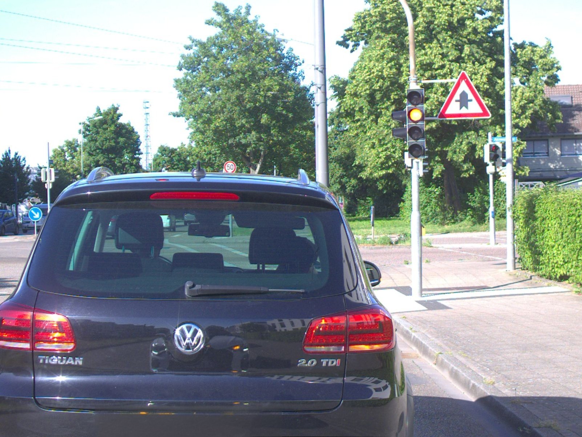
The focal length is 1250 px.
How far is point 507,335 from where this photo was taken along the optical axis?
532 inches

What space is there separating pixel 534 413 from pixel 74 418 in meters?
4.85

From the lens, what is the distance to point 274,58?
2624 inches

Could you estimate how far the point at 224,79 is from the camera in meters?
68.4

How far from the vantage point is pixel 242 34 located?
66456mm

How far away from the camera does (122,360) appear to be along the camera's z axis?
4.66 metres

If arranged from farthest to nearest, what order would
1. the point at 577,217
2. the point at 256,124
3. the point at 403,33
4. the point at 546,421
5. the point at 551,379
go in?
the point at 256,124 → the point at 403,33 → the point at 577,217 → the point at 551,379 → the point at 546,421

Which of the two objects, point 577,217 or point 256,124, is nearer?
point 577,217

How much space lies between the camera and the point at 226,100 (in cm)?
6761

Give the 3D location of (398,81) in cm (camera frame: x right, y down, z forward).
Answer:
(421, -536, 4901)

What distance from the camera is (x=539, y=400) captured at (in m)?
9.20

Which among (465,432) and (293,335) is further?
(465,432)

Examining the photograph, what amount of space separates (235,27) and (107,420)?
6452 centimetres

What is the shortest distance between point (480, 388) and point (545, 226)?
11.9 m

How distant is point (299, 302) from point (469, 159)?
45.0m

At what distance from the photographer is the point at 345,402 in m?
4.68

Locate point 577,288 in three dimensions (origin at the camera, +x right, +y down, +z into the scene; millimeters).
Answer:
(4456, 1083, 19478)

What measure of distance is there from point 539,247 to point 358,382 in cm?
1792

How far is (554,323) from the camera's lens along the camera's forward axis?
47.7 feet

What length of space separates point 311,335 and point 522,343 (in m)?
8.39

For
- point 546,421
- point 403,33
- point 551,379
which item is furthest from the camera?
point 403,33

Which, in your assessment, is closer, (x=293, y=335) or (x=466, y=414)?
(x=293, y=335)

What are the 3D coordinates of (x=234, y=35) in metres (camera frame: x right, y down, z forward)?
(-3.10, -10.04, 68.66)
